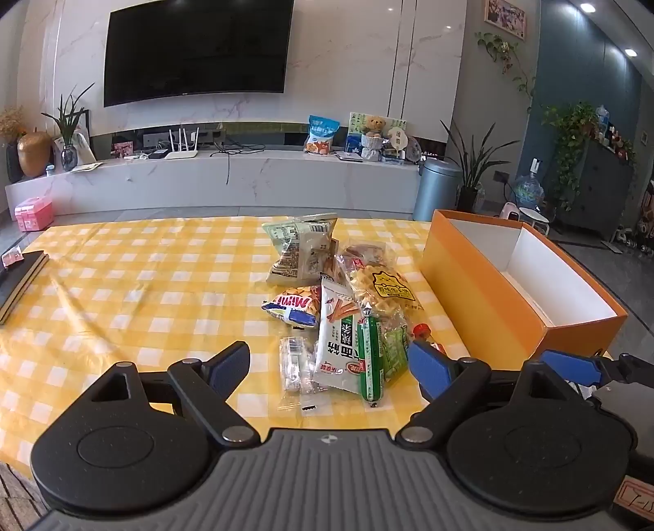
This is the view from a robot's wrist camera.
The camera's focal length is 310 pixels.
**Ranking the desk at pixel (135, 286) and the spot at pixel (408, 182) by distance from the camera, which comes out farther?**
spot at pixel (408, 182)

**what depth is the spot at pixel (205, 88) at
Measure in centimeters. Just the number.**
142.4

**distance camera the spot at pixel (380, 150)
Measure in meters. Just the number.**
1.768

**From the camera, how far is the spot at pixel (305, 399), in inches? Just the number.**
11.0

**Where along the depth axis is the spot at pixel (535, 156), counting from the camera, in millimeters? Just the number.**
1967

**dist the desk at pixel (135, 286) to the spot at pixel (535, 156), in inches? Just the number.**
107.0

